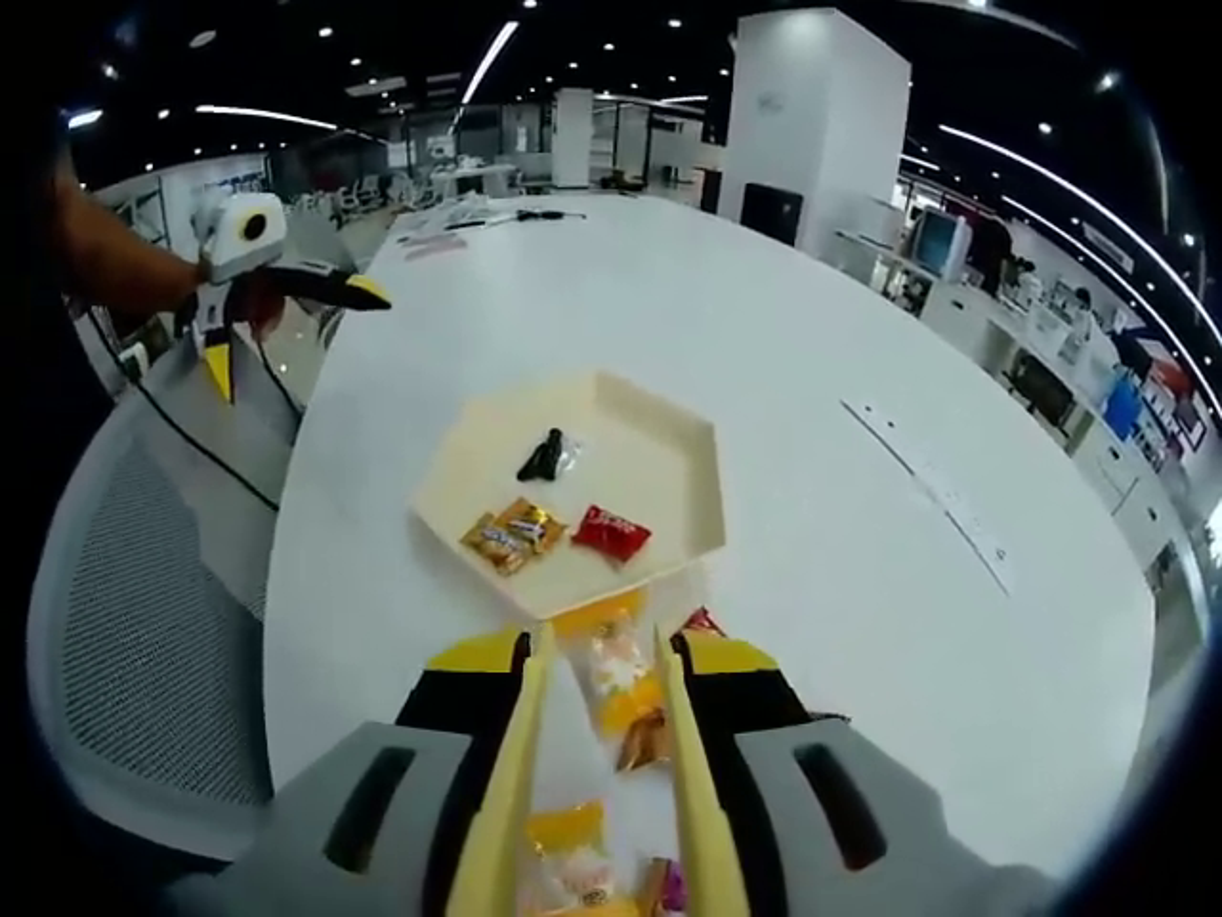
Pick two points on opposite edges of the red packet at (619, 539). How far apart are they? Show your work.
Physical span ~ 4.2 cm
Opposite edges: (581, 522), (641, 549)
Span in pixels = sqrt((641 - 581)**2 + (549 - 522)**2) = 66 px
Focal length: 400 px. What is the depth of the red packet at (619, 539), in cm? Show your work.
Depth = focal length * physical span / span in pixels = 400 * 4.2 / 66 = 25.5 cm
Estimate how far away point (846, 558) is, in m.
0.258
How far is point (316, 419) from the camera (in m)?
0.341
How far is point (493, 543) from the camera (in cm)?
24.1
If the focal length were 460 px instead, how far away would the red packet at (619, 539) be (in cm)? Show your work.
Depth = focal length * physical span / span in pixels = 460 * 4.2 / 66 = 29.3 cm
